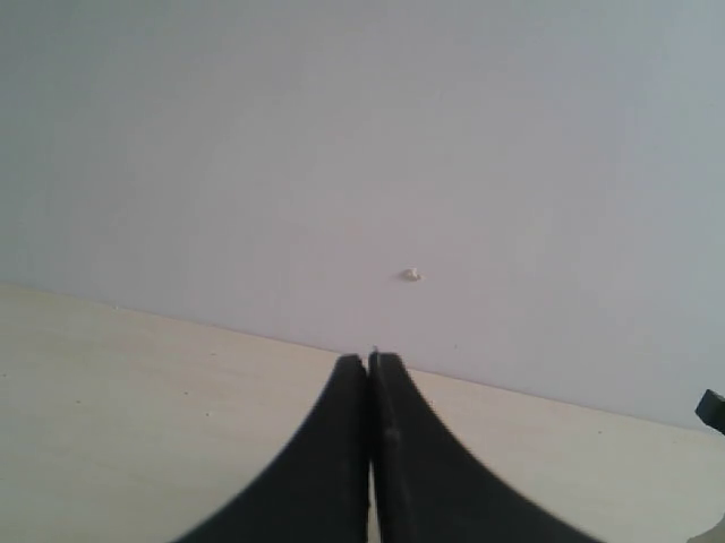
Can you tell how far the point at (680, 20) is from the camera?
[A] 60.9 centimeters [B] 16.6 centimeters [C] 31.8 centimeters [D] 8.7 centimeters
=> A
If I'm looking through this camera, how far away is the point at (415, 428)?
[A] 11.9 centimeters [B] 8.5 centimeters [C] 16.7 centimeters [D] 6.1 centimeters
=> B
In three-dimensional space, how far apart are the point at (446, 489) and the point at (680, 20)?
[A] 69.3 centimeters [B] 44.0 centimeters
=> A
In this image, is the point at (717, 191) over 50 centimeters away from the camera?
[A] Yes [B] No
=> A
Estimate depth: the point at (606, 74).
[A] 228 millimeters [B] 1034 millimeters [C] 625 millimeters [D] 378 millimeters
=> C
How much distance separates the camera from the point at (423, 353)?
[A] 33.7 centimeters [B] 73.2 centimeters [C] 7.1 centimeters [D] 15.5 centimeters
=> B
